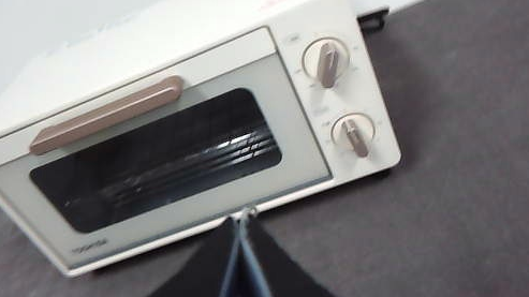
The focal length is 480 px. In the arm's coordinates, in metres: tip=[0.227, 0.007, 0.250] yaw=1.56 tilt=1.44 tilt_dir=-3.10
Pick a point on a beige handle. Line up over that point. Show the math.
Beige handle: at (166, 91)
Where the gripper would land: below the picture
Error right in the picture ≈ -0.075 m
Error up in the picture ≈ 0.230 m
Picture right, in the arm's axes = (cos(yaw), sin(yaw)) = (cos(1.56), sin(1.56)) = (0.011, 1.000)
Picture up, in the arm's axes = (-sin(yaw), cos(yaw)) = (-1.000, 0.011)
Move = error right × picture right + error up × picture up = -0.075 × (0.011, 1.000) + 0.230 × (-1.000, 0.011) = (-0.231, -0.072) m
Goal = tip + move = (0.227, 0.007) + (-0.231, -0.072) = (-0.004, -0.065) m
Length of the move = √((-0.231)² + (-0.072)²) = 0.242 m
Lined up before moving (within 0.02 m)? 0.242 ≥ 0.02, so no
